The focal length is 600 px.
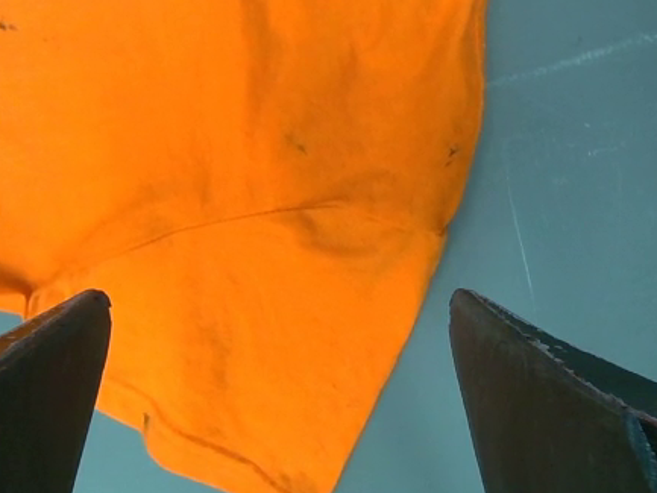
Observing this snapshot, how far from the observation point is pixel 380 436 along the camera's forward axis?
280mm

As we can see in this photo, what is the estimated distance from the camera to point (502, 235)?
0.246m

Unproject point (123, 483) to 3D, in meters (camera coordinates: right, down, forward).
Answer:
(-0.112, 0.129, 0.322)

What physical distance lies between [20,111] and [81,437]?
208mm

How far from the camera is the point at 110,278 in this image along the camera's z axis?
0.286 m

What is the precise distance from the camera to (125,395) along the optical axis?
0.992ft

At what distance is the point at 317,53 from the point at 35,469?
186 millimetres

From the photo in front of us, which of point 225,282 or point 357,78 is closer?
point 357,78

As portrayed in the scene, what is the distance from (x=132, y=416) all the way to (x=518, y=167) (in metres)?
0.222

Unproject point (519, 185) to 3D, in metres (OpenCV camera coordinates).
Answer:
(0.076, -0.024, 0.240)

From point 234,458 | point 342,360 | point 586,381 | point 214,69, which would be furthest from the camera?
point 234,458

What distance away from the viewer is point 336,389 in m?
0.277

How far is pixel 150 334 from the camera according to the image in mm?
289

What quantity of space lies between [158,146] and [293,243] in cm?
7.6

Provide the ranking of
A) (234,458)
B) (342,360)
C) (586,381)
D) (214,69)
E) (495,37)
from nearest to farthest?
(586,381)
(495,37)
(214,69)
(342,360)
(234,458)

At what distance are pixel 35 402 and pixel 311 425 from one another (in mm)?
195

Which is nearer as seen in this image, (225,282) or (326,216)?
(326,216)

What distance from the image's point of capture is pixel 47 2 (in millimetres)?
260

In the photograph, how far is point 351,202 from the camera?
250 mm

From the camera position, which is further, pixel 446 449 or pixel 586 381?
pixel 446 449

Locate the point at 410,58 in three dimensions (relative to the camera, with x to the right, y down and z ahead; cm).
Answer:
(3.2, -7.3, 22.9)

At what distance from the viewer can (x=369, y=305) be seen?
26.1 cm

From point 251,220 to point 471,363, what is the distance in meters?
0.149
